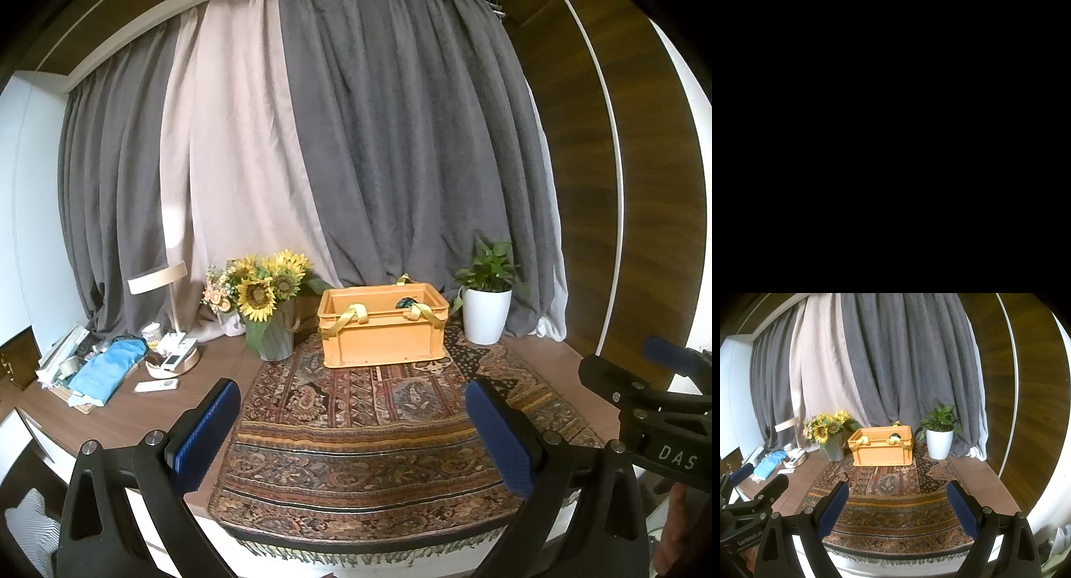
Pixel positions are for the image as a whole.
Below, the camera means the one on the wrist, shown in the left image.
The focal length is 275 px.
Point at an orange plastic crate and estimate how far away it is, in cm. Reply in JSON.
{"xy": [383, 331], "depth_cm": 60.4}
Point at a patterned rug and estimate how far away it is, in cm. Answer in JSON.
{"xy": [356, 427], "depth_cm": 44.8}
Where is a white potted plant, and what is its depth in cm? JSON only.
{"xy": [487, 302], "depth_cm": 61.6}
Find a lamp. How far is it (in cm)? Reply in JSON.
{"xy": [158, 278], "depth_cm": 54.2}
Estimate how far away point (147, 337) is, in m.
0.675
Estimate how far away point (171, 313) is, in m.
0.734
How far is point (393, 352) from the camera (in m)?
0.623
